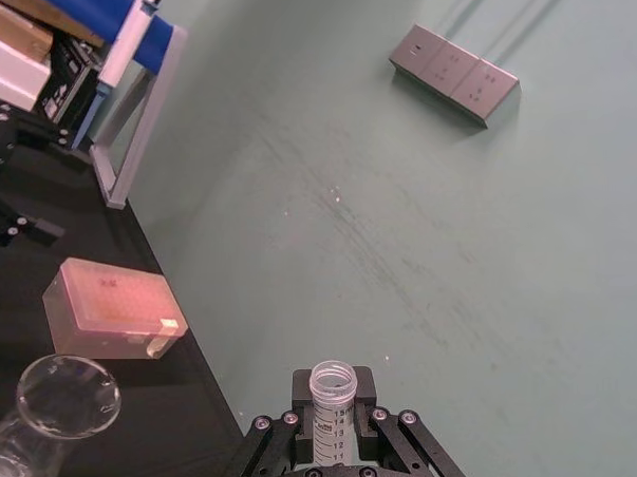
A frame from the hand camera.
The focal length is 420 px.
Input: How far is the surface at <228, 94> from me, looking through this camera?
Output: 44.2 in.
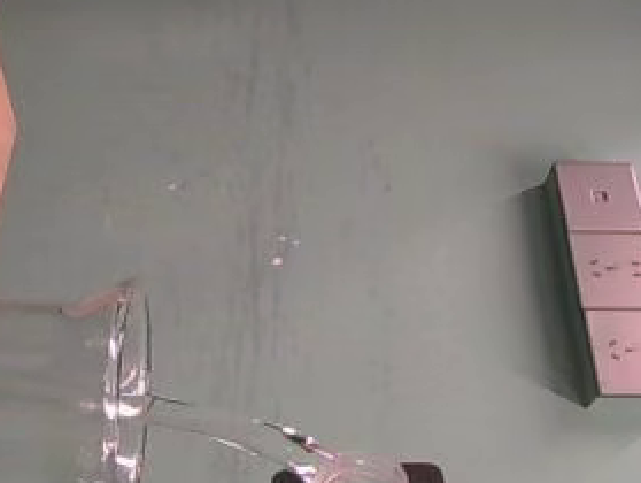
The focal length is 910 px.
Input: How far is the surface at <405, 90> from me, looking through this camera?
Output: 39.2 in.
